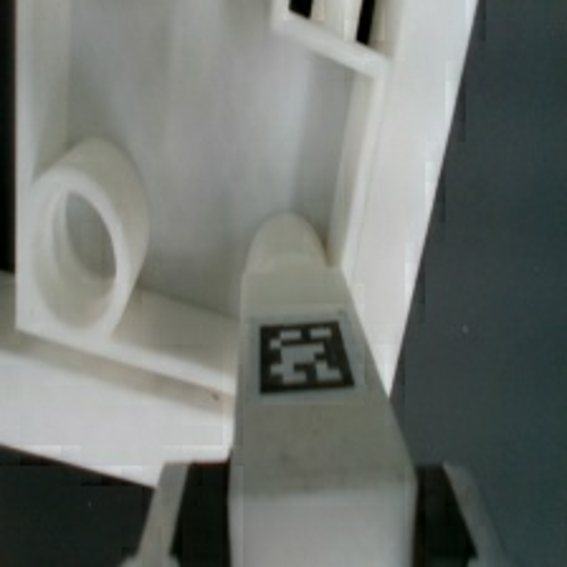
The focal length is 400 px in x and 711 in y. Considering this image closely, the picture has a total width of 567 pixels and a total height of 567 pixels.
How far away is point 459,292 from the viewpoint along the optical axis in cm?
16.8

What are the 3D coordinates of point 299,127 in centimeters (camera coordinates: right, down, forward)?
(0.5, -3.1, 14.6)

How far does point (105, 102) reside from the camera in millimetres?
138

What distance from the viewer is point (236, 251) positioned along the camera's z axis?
0.504ft

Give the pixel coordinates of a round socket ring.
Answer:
[92, 241]

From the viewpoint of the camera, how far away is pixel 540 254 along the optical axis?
0.548 feet

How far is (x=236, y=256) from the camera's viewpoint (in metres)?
0.15

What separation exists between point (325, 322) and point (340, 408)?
20 mm

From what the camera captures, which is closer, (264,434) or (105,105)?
(264,434)

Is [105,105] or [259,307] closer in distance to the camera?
[259,307]

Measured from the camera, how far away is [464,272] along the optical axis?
16.6cm

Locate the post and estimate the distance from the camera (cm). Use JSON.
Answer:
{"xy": [307, 380], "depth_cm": 8.0}

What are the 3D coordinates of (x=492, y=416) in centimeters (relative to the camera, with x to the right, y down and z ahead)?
(9.3, 3.5, 18.3)

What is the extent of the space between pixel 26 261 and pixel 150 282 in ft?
0.14

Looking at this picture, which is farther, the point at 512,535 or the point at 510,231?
the point at 512,535

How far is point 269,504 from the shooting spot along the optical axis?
0.06 meters

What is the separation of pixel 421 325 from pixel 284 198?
0.07 m

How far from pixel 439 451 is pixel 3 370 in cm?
17.4

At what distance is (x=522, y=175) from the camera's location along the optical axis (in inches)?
6.26
